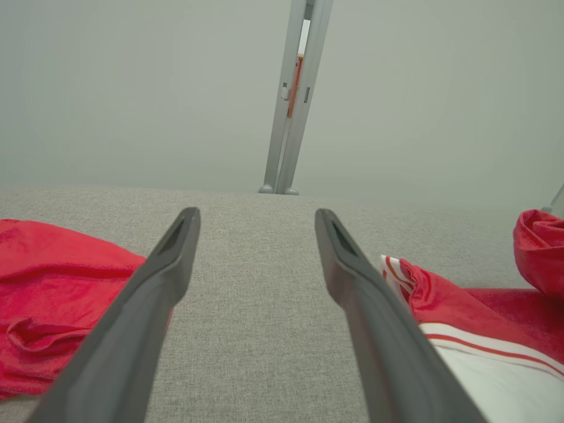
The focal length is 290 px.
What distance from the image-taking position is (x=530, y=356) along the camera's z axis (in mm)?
237

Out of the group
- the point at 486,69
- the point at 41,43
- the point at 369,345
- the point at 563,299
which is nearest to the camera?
the point at 369,345

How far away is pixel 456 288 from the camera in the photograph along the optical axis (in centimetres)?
27.8

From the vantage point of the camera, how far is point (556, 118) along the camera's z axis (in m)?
0.855

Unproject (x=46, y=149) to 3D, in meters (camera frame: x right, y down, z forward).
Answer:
(-0.562, -0.148, 0.612)

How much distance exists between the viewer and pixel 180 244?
83mm

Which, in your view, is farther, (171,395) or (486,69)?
(486,69)

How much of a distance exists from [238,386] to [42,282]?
17.1 cm

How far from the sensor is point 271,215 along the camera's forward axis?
395mm

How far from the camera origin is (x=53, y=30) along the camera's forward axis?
0.502 metres

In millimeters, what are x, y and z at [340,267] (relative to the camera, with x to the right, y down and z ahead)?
(17, 16, 86)

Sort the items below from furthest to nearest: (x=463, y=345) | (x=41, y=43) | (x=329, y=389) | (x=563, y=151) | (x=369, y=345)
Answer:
(x=563, y=151) > (x=41, y=43) > (x=463, y=345) > (x=329, y=389) > (x=369, y=345)

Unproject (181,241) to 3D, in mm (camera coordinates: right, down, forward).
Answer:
(-30, 9, 84)

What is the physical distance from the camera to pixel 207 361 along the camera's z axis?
20.3cm

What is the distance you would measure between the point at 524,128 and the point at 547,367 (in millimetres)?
858

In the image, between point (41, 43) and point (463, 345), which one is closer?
point (463, 345)

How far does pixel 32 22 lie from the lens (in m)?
0.485

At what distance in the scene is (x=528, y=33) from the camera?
0.710 metres

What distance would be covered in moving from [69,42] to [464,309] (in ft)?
2.542

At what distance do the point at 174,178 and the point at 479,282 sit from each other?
2.130 feet

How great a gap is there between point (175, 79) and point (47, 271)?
0.530 metres

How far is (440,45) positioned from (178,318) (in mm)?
795

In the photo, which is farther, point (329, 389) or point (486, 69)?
point (486, 69)
